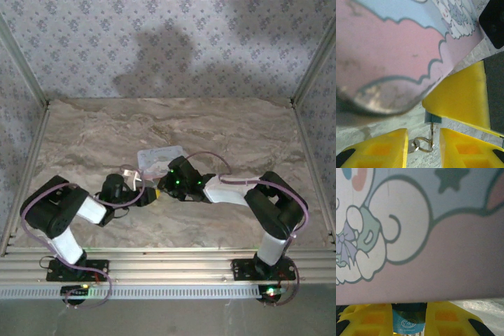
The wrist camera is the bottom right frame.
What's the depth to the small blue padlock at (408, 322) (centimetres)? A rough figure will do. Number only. 8
